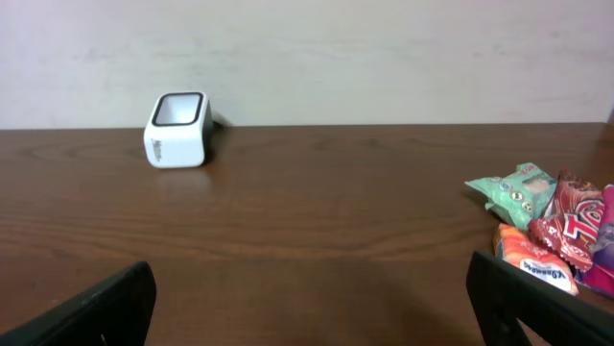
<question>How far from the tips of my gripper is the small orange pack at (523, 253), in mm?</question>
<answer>254 millimetres</answer>
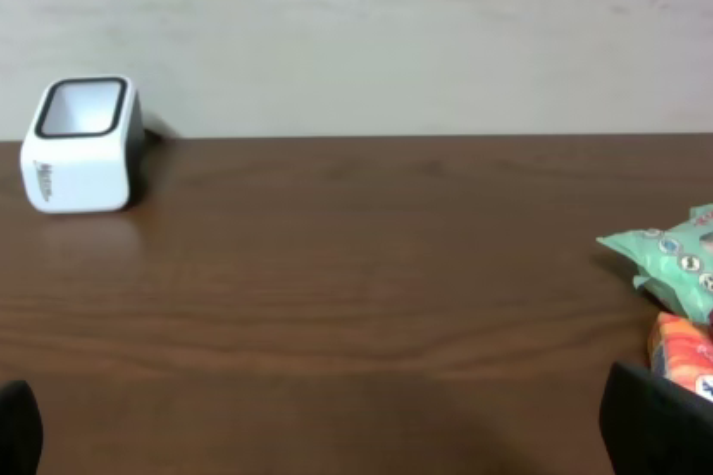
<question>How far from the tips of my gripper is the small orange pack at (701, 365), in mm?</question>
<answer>254 millimetres</answer>
